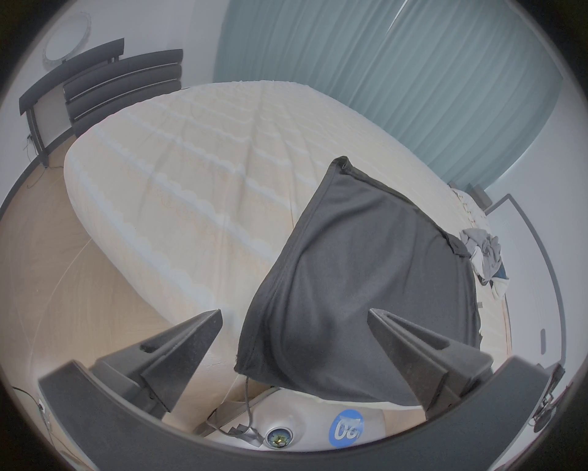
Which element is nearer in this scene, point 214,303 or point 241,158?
point 214,303

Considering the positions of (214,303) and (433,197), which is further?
(433,197)

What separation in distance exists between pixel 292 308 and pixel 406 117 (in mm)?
1719

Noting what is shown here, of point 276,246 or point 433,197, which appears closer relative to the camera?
point 276,246

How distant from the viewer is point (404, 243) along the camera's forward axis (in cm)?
26.0

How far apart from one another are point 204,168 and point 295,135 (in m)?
0.229

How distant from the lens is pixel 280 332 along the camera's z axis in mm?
132

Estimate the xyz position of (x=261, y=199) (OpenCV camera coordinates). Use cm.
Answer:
(-4.1, -4.6, 20.1)

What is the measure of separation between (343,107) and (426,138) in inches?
35.39

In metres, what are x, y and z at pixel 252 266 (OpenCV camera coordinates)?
(-0.041, 0.031, 0.156)

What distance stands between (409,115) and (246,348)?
70.17 inches

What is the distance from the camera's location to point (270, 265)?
0.535 ft

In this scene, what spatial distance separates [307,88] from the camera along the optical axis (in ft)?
2.783

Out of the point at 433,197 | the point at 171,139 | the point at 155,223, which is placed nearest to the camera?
the point at 155,223

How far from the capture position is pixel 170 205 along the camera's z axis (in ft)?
0.501

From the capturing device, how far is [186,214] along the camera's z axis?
0.509 ft

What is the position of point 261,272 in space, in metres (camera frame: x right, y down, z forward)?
(-0.032, 0.038, 0.156)

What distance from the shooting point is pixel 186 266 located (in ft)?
0.435

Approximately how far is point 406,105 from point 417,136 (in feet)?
0.966

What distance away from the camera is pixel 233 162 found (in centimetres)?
21.5

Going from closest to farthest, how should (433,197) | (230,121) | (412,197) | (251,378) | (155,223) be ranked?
(251,378) < (155,223) < (230,121) < (412,197) < (433,197)

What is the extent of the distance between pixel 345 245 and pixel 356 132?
0.577m

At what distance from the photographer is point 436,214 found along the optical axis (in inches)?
17.35
